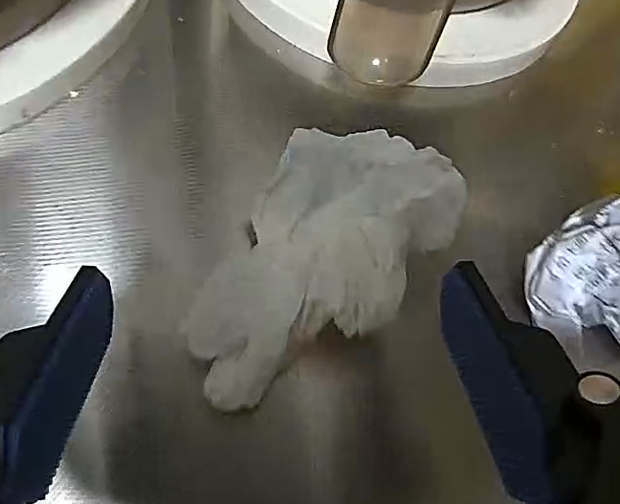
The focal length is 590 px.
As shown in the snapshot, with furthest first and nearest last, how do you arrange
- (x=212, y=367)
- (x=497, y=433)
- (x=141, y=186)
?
(x=141, y=186) → (x=212, y=367) → (x=497, y=433)

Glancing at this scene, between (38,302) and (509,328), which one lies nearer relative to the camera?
(509,328)

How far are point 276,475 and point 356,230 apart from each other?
0.07m

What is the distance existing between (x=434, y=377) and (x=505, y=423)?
2.71 inches

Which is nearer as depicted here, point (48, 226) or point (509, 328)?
point (509, 328)

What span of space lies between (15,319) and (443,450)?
11.8cm

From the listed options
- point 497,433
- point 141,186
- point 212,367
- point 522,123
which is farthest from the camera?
point 522,123

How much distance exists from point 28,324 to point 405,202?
102mm

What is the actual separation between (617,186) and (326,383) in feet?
0.39

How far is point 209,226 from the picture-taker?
6.37 inches

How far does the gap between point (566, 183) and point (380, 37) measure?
0.272 ft

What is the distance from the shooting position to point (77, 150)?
0.16m

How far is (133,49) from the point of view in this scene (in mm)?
176

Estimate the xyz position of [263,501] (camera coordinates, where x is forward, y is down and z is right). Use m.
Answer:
(0.140, 0.064, -0.011)

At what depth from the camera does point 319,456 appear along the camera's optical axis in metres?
0.15

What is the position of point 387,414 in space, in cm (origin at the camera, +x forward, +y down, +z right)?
(15.2, 4.4, 2.1)

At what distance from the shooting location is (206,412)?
0.15 m

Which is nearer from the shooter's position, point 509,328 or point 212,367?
point 509,328

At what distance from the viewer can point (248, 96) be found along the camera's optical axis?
0.18 metres

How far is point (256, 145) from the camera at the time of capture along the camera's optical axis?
172mm

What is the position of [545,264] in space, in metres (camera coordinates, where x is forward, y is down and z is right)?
(0.145, 0.005, 0.061)

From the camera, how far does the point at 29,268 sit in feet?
0.49

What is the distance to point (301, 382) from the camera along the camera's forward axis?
0.15m
